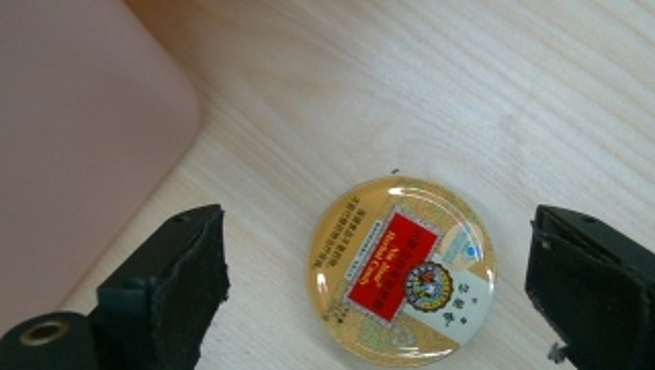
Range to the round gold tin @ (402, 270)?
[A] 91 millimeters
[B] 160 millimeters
B
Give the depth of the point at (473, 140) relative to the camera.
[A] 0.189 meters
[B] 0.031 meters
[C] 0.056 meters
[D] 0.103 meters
A
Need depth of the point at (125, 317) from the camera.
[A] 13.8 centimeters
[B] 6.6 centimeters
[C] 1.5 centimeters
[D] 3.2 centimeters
B
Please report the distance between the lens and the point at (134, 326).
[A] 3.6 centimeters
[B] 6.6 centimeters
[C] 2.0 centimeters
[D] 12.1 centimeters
B
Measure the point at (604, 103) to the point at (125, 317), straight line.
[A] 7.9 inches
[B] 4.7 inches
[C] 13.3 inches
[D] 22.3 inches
A
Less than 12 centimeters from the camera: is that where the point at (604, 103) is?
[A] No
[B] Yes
A
